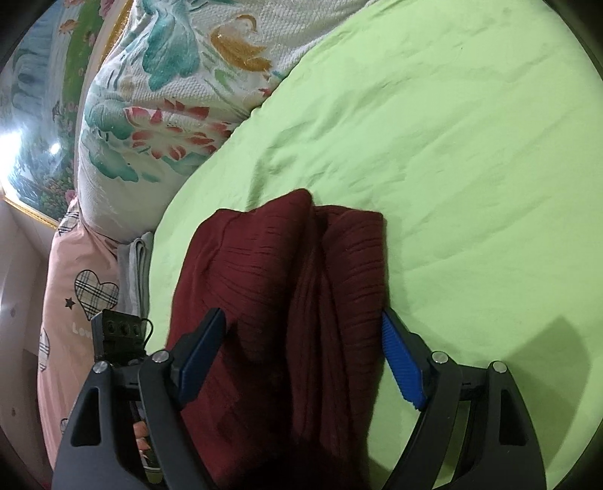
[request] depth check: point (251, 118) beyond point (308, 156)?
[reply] Yes.
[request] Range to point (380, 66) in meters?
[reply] About 0.157m.
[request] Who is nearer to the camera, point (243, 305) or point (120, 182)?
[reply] Point (243, 305).
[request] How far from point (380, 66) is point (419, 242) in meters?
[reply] About 0.174m.
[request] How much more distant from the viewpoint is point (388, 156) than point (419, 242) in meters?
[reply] About 0.029m.
